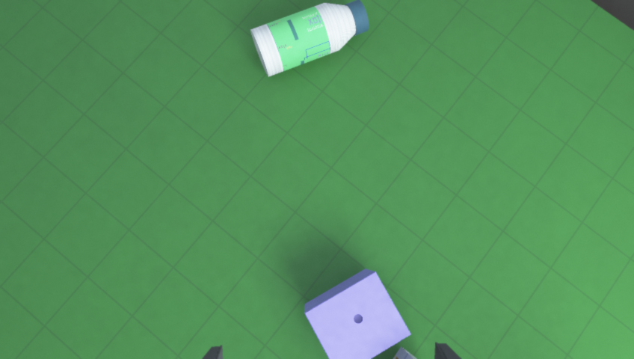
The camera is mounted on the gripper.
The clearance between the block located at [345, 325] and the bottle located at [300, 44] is 20.0 cm.
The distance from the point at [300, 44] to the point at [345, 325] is 24.5 cm.
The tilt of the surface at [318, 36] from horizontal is 35 degrees.
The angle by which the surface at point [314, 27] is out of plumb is 77 degrees.
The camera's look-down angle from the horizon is 80 degrees.
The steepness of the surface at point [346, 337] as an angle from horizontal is 0 degrees.
